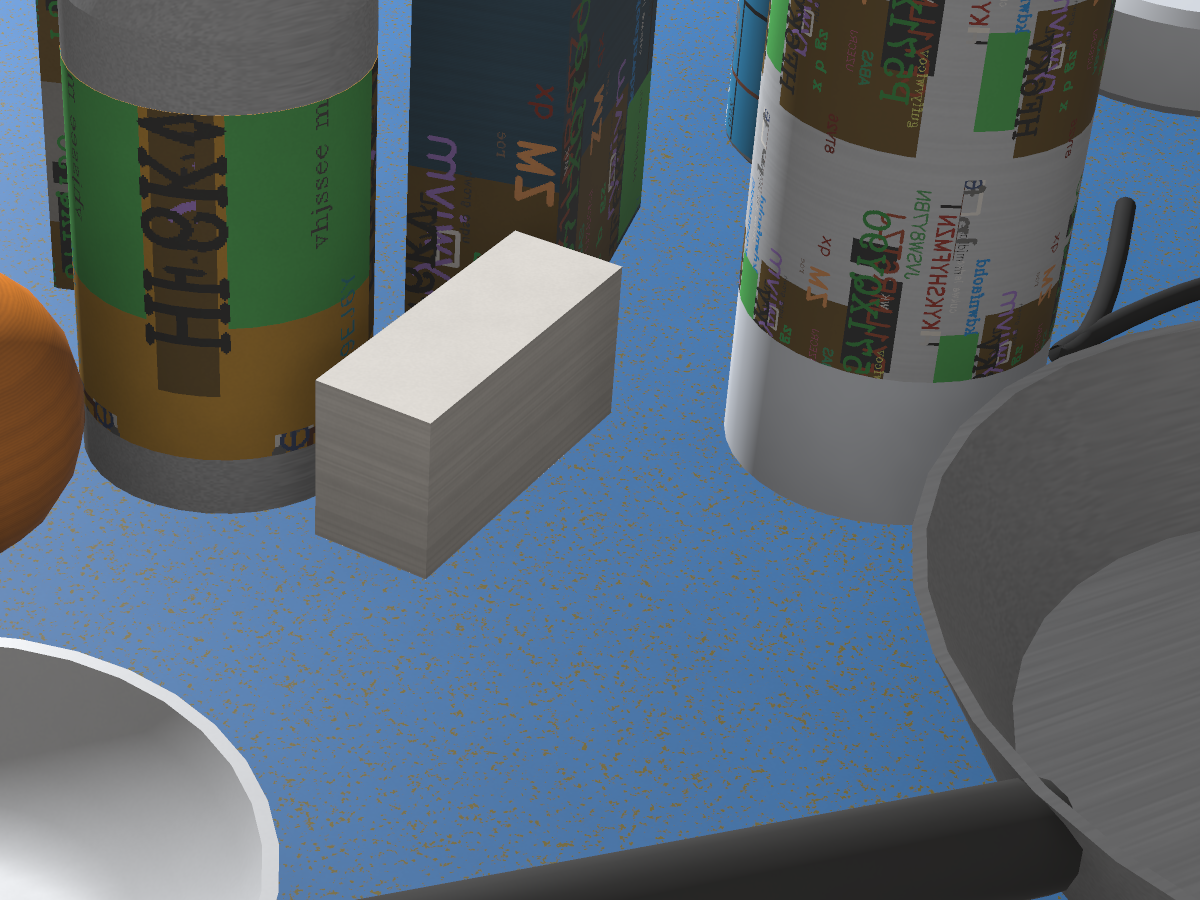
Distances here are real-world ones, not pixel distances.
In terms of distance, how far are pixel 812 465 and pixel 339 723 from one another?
137 mm

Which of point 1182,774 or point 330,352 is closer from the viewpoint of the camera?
point 1182,774

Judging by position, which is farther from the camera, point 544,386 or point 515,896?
point 544,386

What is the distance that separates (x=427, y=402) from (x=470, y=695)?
0.066 metres

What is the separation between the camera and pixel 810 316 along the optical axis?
1.886ft

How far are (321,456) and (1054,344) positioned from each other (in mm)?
208

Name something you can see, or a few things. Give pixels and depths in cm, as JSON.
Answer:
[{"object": "block", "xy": [464, 402], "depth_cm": 55.5}]

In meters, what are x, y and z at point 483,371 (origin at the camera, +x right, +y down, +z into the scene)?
(-0.026, -0.018, 0.563)

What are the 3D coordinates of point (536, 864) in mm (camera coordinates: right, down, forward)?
(-12, 81, 492)

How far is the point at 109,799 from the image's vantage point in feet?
1.581

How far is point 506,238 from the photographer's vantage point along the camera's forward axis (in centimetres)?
61.5

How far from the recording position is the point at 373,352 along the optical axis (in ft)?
1.859

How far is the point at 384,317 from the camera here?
2.170 feet

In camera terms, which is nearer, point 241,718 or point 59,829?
point 59,829

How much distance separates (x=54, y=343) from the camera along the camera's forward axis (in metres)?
0.543

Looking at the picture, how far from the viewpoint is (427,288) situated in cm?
63.9

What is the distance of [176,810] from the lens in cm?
47.4

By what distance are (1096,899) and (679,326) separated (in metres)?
0.242
